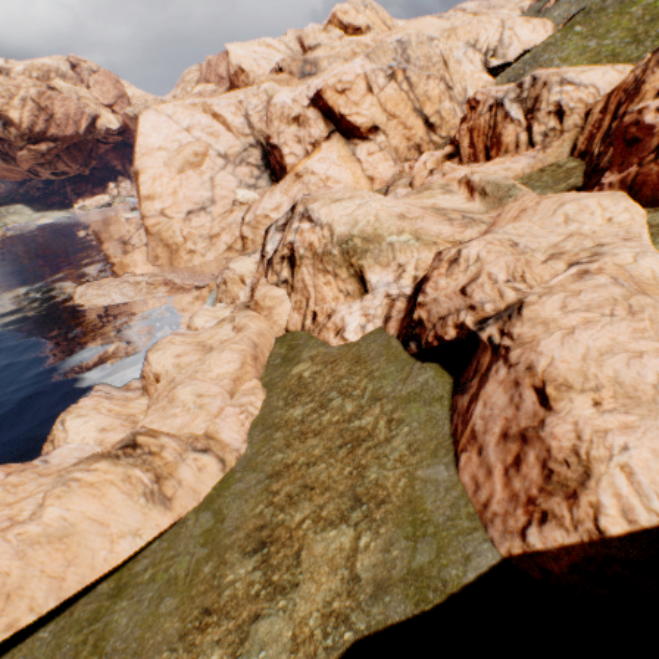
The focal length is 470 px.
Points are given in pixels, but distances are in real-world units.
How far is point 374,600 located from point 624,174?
22.1m

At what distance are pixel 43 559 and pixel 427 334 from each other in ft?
45.9

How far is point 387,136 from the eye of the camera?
59.0 m

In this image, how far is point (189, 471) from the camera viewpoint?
57.0 feet

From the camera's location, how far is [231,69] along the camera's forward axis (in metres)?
72.7

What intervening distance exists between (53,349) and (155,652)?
32.5 m

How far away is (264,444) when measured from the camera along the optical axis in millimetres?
18912

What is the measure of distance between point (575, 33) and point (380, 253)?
204 ft

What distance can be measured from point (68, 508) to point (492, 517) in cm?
1206

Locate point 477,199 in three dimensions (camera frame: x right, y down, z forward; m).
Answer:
(10.62, -9.37, 32.54)

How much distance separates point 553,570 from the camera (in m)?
9.72

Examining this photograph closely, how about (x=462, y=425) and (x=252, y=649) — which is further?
(x=462, y=425)

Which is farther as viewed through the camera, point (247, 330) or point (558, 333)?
point (247, 330)

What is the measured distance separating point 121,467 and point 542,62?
234 feet

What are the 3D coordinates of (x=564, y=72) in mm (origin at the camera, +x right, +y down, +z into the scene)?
(21058, -23052, 39494)

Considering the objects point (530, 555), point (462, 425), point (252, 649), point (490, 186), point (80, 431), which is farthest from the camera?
point (490, 186)

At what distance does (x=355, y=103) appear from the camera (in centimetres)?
5821

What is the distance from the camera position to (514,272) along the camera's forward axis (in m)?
16.1

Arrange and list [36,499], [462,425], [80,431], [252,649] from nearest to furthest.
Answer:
[252,649] < [462,425] < [36,499] < [80,431]

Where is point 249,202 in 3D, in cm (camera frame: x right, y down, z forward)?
(-1086, -1758, 6413)

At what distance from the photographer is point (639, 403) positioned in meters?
10.5

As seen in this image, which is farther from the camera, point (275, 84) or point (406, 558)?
point (275, 84)

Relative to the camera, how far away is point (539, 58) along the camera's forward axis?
206ft
